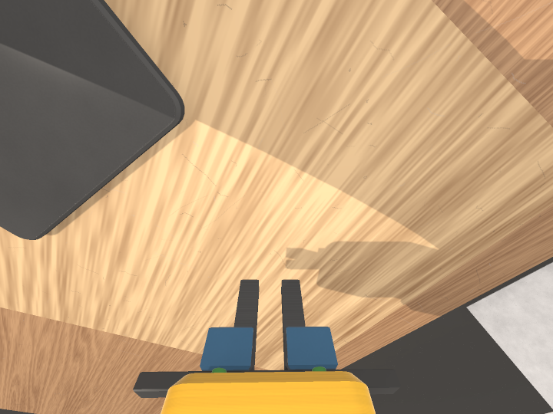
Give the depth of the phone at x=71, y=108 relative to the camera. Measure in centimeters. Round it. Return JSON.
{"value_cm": 9}

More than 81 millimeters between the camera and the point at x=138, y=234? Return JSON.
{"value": true}

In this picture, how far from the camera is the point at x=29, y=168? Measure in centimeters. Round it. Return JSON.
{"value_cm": 11}

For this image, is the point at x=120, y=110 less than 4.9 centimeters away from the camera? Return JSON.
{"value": false}

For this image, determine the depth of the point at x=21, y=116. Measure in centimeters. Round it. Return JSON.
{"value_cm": 10}

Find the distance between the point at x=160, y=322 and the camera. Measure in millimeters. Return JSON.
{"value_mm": 200}

